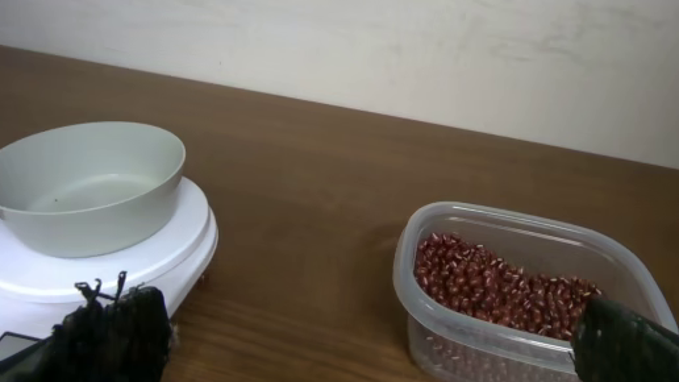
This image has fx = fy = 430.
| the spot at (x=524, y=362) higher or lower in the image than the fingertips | lower |
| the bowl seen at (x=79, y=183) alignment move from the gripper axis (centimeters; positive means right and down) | [-23.4, 8.5] |
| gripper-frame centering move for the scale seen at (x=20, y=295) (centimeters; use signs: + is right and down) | [-21.3, 10.8] |
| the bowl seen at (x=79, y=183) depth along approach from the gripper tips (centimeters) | 21.8 |
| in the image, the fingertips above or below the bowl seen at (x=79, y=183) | below |
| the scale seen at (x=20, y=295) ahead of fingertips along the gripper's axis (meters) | 0.121 |
